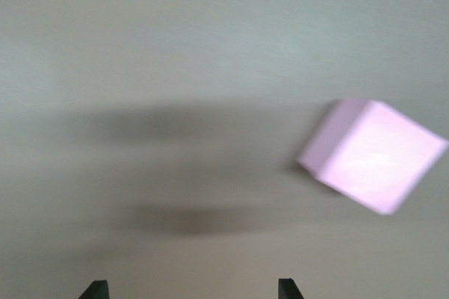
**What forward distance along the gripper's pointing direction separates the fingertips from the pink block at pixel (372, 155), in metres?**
About 0.037 m.

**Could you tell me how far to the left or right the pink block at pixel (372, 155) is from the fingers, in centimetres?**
Right: 11.9 cm.

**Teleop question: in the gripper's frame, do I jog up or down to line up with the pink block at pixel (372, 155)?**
Up.

